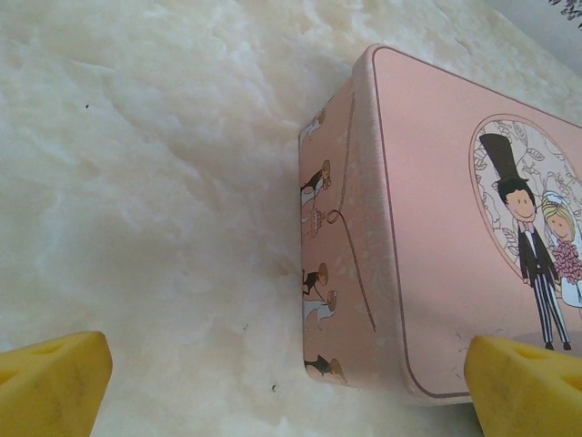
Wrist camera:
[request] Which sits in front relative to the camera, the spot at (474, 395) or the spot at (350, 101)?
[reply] the spot at (474, 395)
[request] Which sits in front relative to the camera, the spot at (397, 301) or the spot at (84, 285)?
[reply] the spot at (397, 301)
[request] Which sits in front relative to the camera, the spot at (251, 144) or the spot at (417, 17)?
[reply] the spot at (251, 144)
